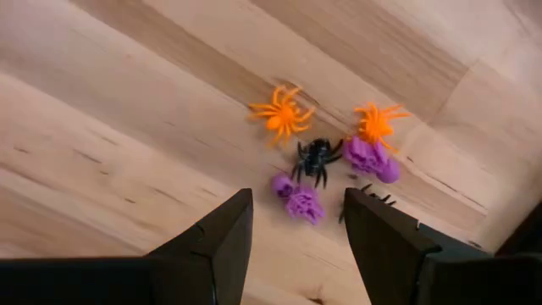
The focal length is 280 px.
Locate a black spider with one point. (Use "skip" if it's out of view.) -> (316, 159)
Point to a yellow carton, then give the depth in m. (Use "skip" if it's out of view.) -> skip
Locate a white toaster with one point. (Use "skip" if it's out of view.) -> skip
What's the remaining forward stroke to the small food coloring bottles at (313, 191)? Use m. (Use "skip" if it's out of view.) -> skip
